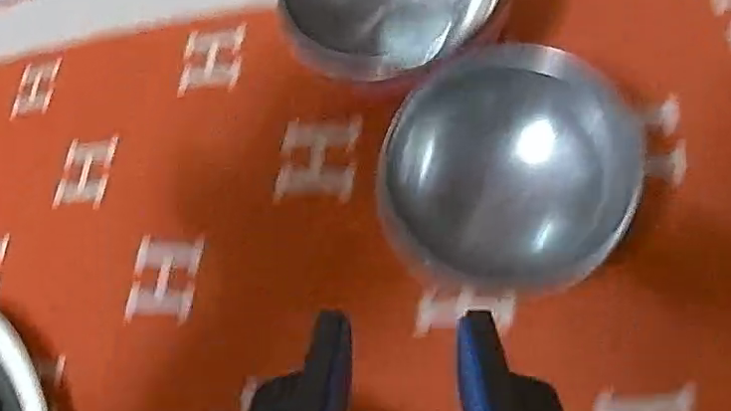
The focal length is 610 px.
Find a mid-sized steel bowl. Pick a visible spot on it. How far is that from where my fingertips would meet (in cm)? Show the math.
Where the fingertips would meet: at (407, 337), depth: about 12.9 cm
Mid-sized steel bowl: at (512, 160), depth: about 27.5 cm
Forward = object depth - fingertip depth = 27.5 - 12.9 = 14.6 cm
Right of the fingertips: about 4.9 cm
Down from the fingertips: about -4.1 cm
Straight-line distance = sqrt(forward^2 + right^2 + down^2) = sqrt(14.6^2 + 4.9^2 + (-4.1)^2) = 15.9 cm
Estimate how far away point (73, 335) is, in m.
0.33
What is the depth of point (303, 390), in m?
0.09
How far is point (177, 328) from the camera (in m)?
0.32
